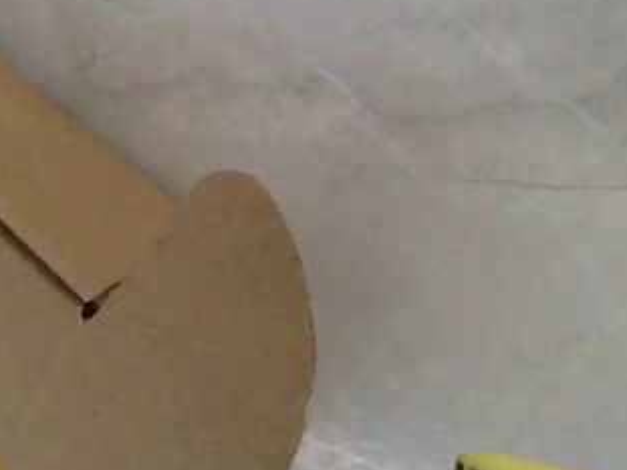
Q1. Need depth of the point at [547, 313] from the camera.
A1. Maybe 0.144 metres.

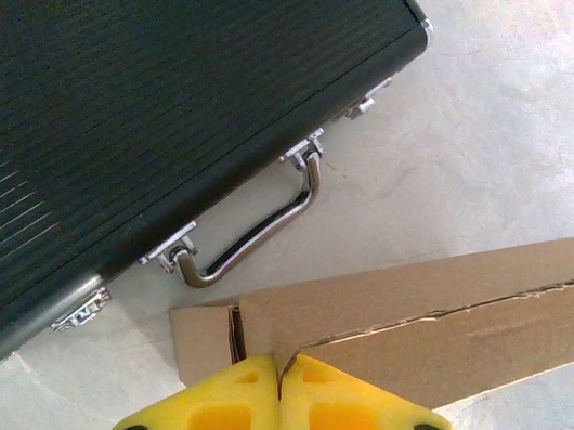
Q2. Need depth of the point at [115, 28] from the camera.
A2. Maybe 0.182 metres.

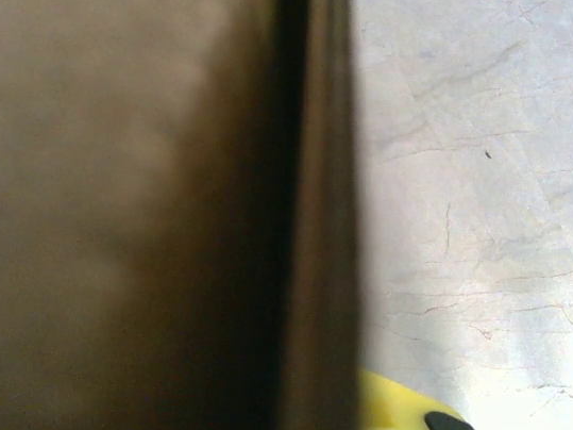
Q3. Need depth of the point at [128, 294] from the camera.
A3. Maybe 0.216 metres.

